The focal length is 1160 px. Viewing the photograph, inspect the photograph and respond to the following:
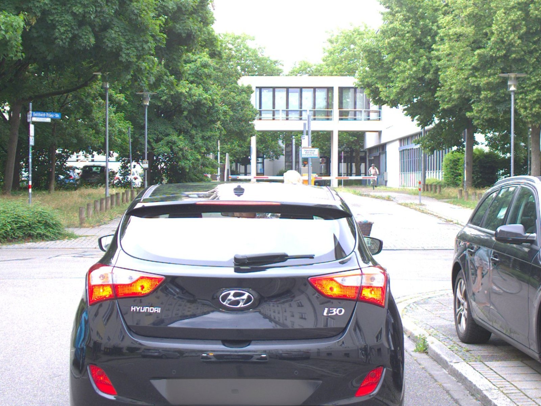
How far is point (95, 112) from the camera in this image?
48.1 m

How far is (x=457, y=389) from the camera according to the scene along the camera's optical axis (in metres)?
8.48

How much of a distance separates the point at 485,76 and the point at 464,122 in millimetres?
8429

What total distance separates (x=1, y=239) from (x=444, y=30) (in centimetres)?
2877

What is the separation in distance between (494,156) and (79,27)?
102ft

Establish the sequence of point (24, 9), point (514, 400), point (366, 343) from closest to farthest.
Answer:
point (366, 343) < point (514, 400) < point (24, 9)

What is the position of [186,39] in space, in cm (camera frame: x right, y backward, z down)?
(-269, -3726, -524)

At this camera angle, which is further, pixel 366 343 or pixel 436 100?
pixel 436 100

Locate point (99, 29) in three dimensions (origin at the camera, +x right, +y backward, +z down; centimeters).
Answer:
(-446, -3011, -448)

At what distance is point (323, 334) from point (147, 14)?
26158mm

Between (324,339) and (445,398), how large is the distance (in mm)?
2627

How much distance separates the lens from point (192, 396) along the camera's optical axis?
5.63 metres

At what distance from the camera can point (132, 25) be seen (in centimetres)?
3124

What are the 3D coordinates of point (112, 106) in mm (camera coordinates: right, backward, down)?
(-7055, -51603, -4301)

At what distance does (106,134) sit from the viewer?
5388cm

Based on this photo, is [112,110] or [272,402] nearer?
[272,402]

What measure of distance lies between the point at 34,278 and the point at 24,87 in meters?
19.8

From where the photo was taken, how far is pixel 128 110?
5731 cm

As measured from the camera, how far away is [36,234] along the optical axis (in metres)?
26.1

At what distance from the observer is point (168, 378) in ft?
18.6

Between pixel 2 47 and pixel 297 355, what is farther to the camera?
pixel 2 47

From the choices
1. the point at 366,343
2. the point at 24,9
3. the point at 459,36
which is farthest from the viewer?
the point at 459,36

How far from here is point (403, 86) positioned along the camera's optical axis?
162ft
